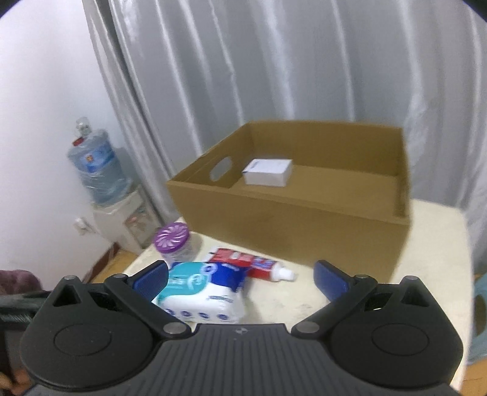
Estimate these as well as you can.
<question>What's the span of the small white carton at (268, 171) along its longest direction?</question>
<answer>about 105 mm</answer>
<question>Let me know the depth of the small white carton at (268, 171).</question>
<answer>about 465 mm</answer>
